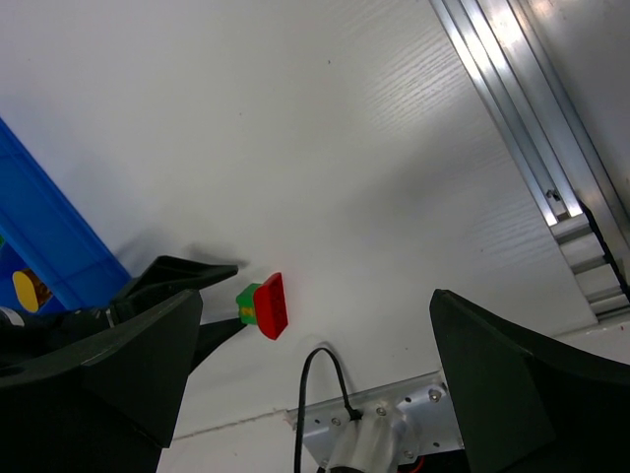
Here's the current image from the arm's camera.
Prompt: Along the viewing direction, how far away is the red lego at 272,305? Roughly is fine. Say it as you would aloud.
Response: Fifteen inches.

